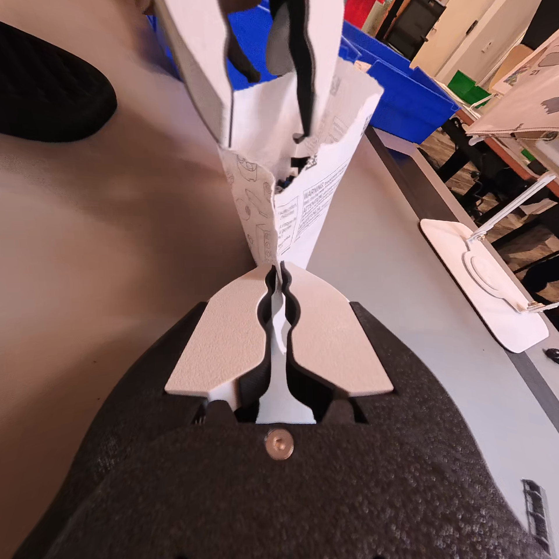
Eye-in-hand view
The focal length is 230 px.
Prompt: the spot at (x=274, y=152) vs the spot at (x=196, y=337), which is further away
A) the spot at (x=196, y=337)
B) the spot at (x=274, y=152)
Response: B) the spot at (x=274, y=152)

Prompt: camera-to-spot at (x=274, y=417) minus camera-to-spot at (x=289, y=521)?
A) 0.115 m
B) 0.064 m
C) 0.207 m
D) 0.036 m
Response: A) 0.115 m

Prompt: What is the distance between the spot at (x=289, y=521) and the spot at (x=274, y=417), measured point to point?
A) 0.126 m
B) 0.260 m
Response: A) 0.126 m

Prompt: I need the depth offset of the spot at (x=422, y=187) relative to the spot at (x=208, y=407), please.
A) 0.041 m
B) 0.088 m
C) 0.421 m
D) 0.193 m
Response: C) 0.421 m

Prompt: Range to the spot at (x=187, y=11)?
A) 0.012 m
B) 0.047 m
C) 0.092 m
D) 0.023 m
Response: C) 0.092 m

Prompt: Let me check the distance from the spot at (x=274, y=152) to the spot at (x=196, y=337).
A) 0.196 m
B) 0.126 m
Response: B) 0.126 m

